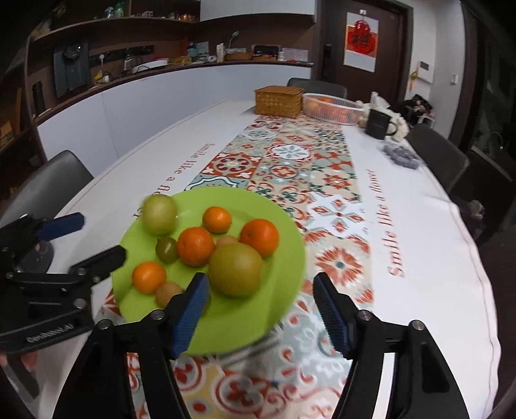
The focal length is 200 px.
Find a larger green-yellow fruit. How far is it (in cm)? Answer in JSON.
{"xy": [235, 265], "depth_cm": 16.3}
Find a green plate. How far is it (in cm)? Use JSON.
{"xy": [232, 323], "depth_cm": 15.6}
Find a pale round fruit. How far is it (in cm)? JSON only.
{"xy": [165, 291], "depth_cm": 16.1}
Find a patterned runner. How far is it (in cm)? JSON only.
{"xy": [296, 162], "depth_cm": 39.2}
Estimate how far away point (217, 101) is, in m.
1.644
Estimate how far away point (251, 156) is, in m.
0.407
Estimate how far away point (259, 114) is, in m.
0.670
